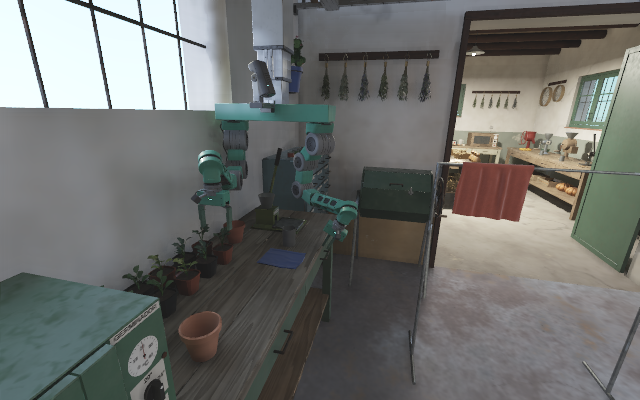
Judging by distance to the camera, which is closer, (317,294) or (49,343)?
(49,343)

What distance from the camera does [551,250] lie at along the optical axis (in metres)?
3.471

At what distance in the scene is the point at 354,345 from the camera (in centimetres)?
200.0

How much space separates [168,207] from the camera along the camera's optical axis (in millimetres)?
1281

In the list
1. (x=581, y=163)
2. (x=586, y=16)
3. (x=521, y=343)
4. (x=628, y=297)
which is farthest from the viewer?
(x=581, y=163)

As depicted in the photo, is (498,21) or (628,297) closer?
(498,21)

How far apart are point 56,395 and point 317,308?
170.2 centimetres

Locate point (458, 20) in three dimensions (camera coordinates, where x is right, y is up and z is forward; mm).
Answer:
(1164, 1508, 2408)

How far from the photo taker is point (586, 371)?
6.004 feet

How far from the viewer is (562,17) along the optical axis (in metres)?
2.263

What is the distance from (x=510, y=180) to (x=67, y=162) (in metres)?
1.841

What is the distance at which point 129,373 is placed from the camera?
53.5 centimetres

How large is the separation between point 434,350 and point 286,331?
1.386 m

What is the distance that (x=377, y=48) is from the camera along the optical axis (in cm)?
260.9

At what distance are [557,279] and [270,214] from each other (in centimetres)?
297.0

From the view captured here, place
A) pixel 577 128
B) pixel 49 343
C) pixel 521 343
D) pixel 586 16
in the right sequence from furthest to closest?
pixel 577 128
pixel 586 16
pixel 521 343
pixel 49 343

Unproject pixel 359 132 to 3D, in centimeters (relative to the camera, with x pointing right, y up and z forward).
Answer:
(39.3, 67.2, 285.5)

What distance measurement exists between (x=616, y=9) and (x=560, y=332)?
243.9cm

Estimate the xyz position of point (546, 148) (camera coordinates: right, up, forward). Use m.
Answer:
(4.648, 1.057, 5.883)

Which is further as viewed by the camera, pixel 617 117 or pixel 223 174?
pixel 617 117

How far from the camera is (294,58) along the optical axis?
88.60 inches

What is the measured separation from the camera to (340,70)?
107.66 inches

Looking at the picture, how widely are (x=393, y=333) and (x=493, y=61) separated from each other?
750.1cm
